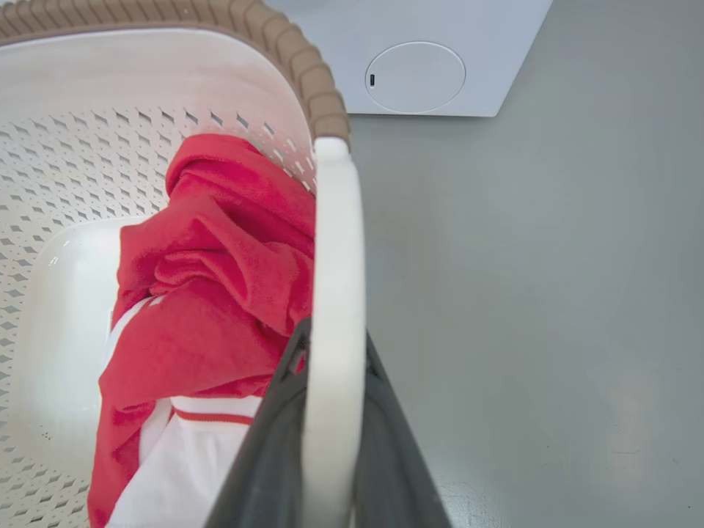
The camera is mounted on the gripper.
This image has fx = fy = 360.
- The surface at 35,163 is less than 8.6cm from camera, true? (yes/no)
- No.
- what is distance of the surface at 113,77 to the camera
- 15.7cm.
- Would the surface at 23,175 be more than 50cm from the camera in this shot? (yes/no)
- No.
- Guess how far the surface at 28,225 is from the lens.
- 23.0cm.
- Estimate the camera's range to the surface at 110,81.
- 16.0cm.
